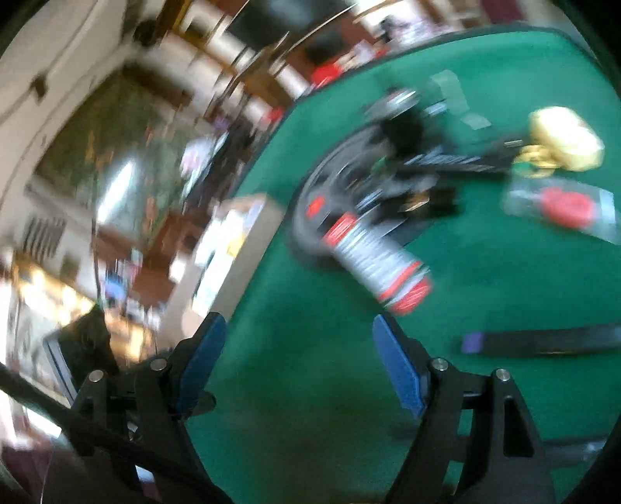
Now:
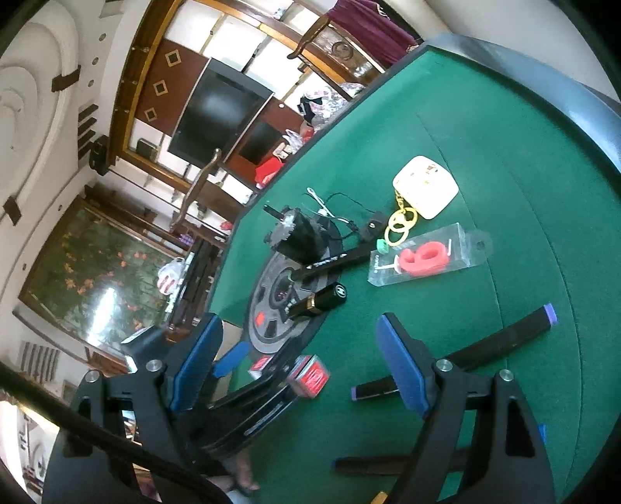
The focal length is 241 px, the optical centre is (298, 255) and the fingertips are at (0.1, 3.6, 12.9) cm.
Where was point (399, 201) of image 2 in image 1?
[538, 136]
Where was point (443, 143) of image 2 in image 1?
[576, 106]
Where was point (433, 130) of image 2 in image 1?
[561, 93]
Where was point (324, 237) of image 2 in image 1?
[435, 135]
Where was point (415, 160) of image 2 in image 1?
[557, 108]
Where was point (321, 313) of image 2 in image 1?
[425, 215]
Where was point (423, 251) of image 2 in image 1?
[569, 198]
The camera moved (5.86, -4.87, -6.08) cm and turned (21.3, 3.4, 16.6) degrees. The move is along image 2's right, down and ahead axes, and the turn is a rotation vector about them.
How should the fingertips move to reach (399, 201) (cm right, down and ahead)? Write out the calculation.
Same point in image 1: (538, 136)
Lens distortion: too large to triangulate
Estimated depth: about 19.9 cm
Right of the camera: about 9.1 cm
Down from the camera: about -4.9 cm
From the fingertips = (right, down, depth) - fingertips = (9.1, -4.9, 19.9) - (0.1, 3.6, 12.9) = (9.0, -8.5, 7.0) cm
Would closing now pinch that exact spot? no
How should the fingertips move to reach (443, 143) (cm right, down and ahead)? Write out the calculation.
Same point in image 1: (576, 106)
Lens distortion: too large to triangulate
Estimated depth: about 19.0 cm
Right of the camera: about 14.5 cm
Down from the camera: about -11.3 cm
From the fingertips = (right, down, depth) - fingertips = (14.5, -11.3, 19.0) - (0.1, 3.6, 12.9) = (14.4, -14.9, 6.1) cm
Would closing now pinch that exact spot? no
